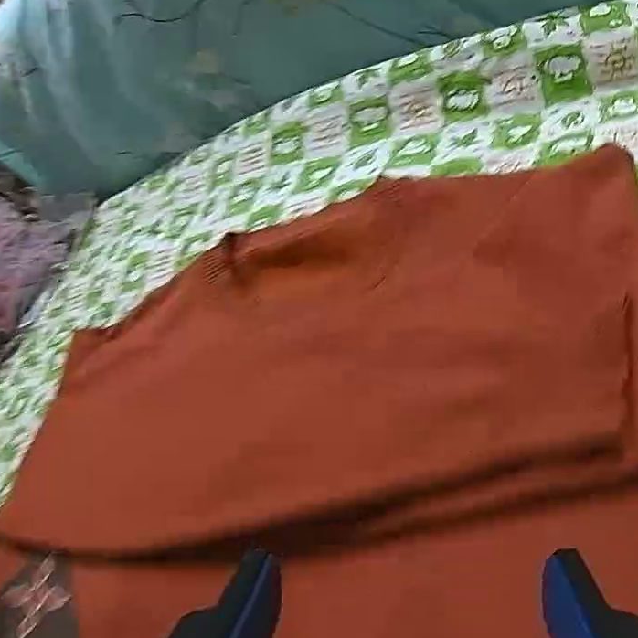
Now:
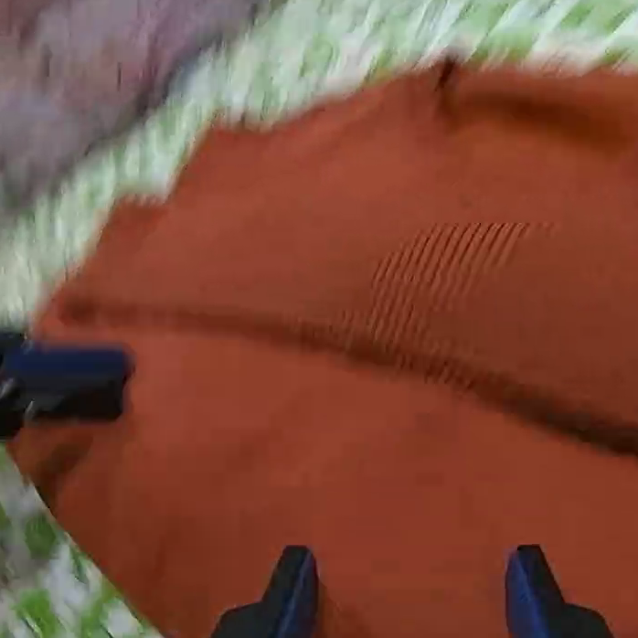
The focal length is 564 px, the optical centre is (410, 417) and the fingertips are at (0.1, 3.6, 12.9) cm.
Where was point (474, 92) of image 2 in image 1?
[252, 254]
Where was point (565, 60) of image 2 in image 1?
[305, 210]
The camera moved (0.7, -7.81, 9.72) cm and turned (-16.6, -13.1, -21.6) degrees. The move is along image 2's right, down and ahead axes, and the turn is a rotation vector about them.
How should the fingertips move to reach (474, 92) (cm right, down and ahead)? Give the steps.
Same point in image 1: (252, 254)
Lens distortion: too large to triangulate
Depth by eye ≈ 26.1 cm
Right of the camera ≈ 3.4 cm
Down from the camera ≈ -17.2 cm
Offset = (right, down, depth) − fingertips = (3.4, -17.2, 26.1) − (0.1, 3.6, 12.9) = (3.3, -20.8, 13.2) cm
If I closed now, would that point be between the fingertips? no
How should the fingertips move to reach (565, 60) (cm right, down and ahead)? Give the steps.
Same point in image 1: (305, 210)
Lens distortion: too large to triangulate
Depth by eye ≈ 24.2 cm
Right of the camera ≈ 8.0 cm
Down from the camera ≈ -18.5 cm
Offset = (right, down, depth) − fingertips = (8.0, -18.5, 24.2) − (0.1, 3.6, 12.9) = (7.9, -22.1, 11.3) cm
If I closed now, would that point be between the fingertips? no
